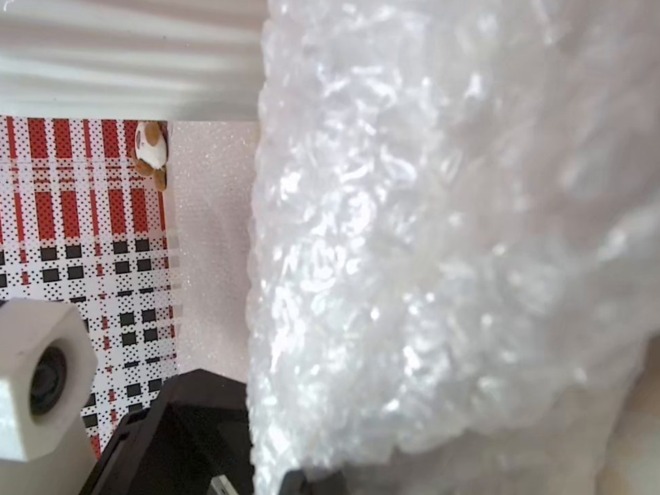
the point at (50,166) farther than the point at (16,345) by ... 580 mm
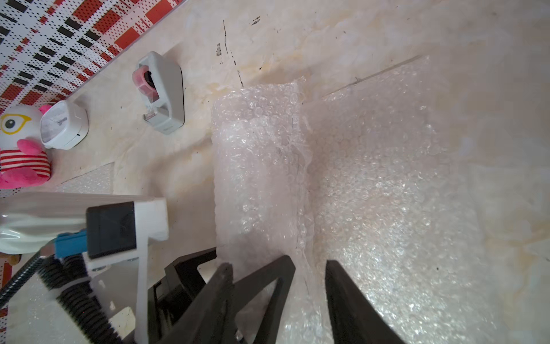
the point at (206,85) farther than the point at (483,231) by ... 162 mm
